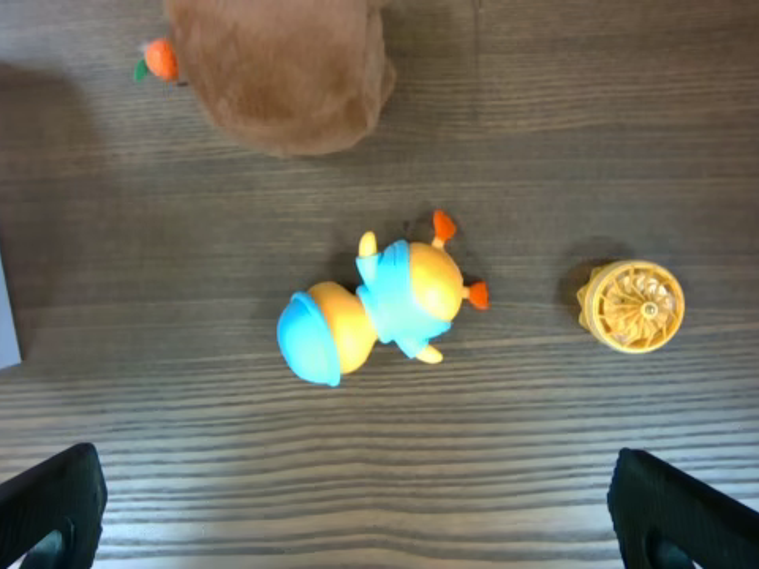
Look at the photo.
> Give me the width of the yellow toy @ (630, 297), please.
5.3 centimetres
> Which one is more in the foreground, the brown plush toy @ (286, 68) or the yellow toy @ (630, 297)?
the brown plush toy
